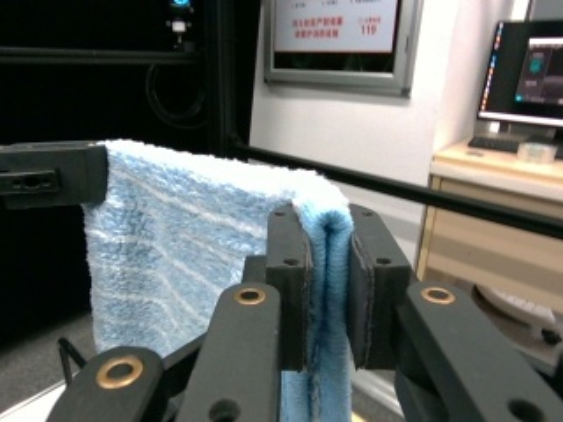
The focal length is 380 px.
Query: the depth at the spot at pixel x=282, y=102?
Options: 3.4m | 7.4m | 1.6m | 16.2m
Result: 1.6m
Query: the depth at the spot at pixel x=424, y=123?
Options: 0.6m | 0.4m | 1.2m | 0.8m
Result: 1.2m
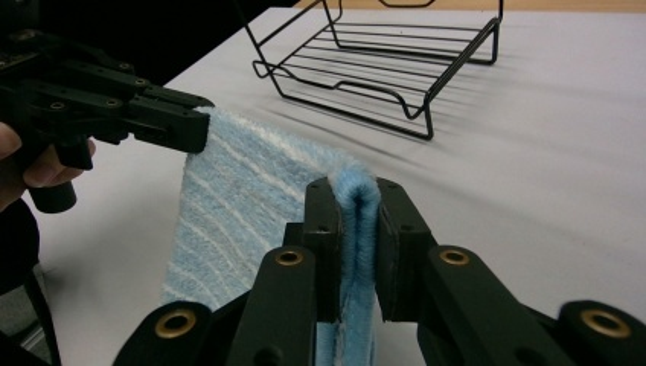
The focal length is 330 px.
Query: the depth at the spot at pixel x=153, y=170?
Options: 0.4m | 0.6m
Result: 0.4m
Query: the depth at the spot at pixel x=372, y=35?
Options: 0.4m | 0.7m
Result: 0.4m
